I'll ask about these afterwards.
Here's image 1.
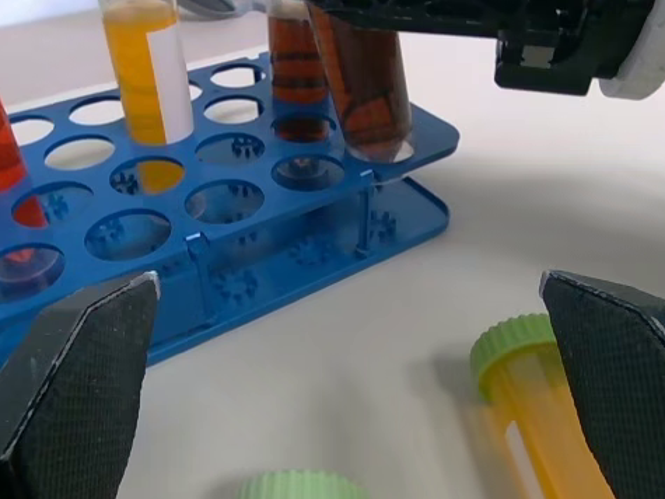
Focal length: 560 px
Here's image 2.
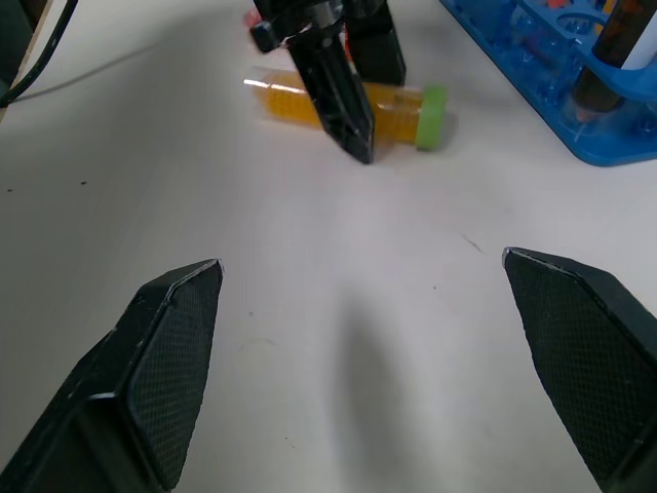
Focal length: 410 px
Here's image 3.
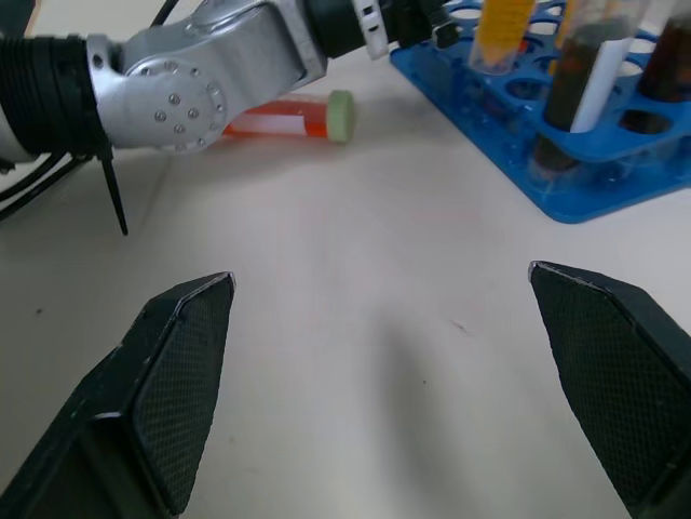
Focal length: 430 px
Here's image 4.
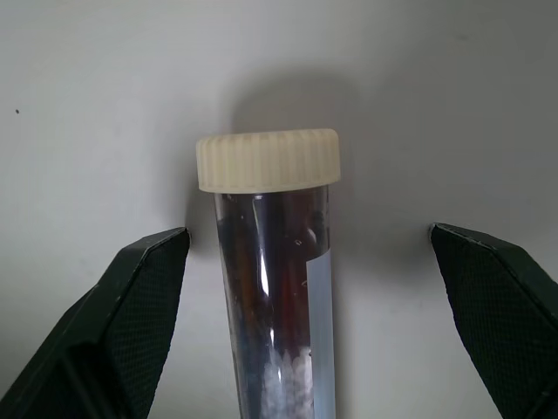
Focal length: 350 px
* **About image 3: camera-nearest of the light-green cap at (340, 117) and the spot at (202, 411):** The spot at (202, 411)
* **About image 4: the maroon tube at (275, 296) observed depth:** 82 millimeters
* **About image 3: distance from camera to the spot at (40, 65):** 189 millimeters
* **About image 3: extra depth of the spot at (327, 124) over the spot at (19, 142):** 68 millimeters
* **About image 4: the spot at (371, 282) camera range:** 103 millimeters
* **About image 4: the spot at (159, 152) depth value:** 98 millimeters
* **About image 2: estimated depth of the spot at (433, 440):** 132 millimeters
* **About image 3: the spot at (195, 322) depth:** 77 millimeters
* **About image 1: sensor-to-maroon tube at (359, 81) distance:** 194 millimeters
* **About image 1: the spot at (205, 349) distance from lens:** 193 millimeters
